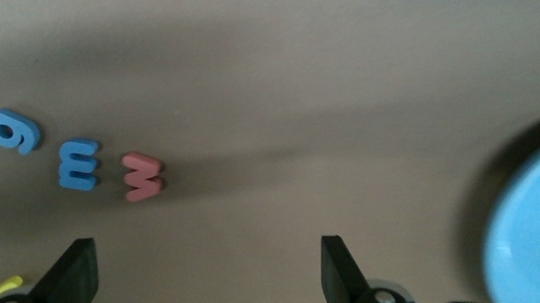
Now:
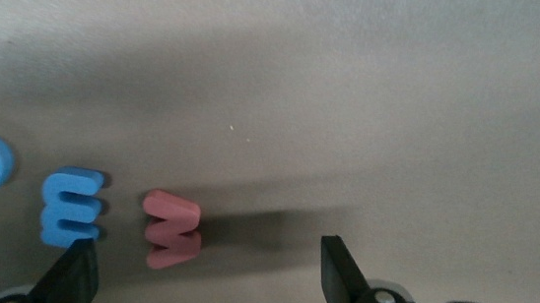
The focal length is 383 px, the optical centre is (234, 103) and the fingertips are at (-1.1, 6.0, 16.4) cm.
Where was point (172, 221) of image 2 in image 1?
[141, 171]
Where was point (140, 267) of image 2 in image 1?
[121, 200]
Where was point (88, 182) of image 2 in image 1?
[88, 147]
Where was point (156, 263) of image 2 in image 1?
[131, 197]
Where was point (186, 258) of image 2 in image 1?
[151, 194]
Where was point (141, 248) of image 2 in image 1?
[122, 188]
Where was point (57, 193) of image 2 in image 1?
[68, 154]
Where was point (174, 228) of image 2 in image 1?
[143, 175]
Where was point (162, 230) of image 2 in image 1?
[135, 177]
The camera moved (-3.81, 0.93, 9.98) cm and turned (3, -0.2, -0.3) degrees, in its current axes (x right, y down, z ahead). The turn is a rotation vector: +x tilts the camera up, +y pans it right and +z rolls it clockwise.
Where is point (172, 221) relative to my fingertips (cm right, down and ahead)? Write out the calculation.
Same point in image 1: (141, 171)
Lens distortion: small
Corrected for the turn = (141, 171) rotated by (-3, 0.2, 0.3) degrees = (141, 191)
Disparity in x = 141 - 172 = -31 px
Pixels from centre = 141 - 234 = -93 px
Depth = (focal length * move right - pixels from centre * move ahead) / disparity = (383 * (-3.81) - (-93) * 9.98) / (-31) = (-1459.23 - (-928.14)) / (-31) = -531.09 / (-31) = 17.1 cm
Right of the camera = (x - centre x) * depth / focal length = (172 - 234) * 17.1 / 383 = -2.8 cm
Down from the camera = (y - centre y) * depth / focal length = (221 - 103) * 17.1 / 383 = 5.3 cm
From the fingertips = (right, down, depth) - fingertips = (-2.8, 5.3, 17.1) - (-1.1, 6.0, 16.4) = (-1.7, -0.7, 0.7) cm
Between the fingers? maybe
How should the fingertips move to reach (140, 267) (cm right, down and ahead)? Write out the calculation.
Same point in image 1: (121, 200)
Lens distortion: small
Corrected for the turn = (121, 200) rotated by (-3, 0.2, 0.3) degrees = (120, 221)
Disparity in y = 221 - 267 = -46 px
Pixels from centre = 221 - 103 = 118 px
Depth = (focal length * move down - pixels from centre * move ahead) / disparity = (383 * 0.93 - 118 * 9.98) / (-46) = (356.19 - 1177.64) / (-46) = -821.45 / (-46) = 17.9 cm
Right of the camera = (x - centre x) * depth / focal length = (140 - 234) * 17.9 / 383 = -4.4 cm
Down from the camera = (y - centre y) * depth / focal length = (267 - 103) * 17.9 / 383 = 7.7 cm
From the fingertips = (right, down, depth) - fingertips = (-4.4, 7.7, 17.9) - (-1.1, 6.0, 16.4) = (-3.3, 1.7, 1.5) cm
Between the fingers? no
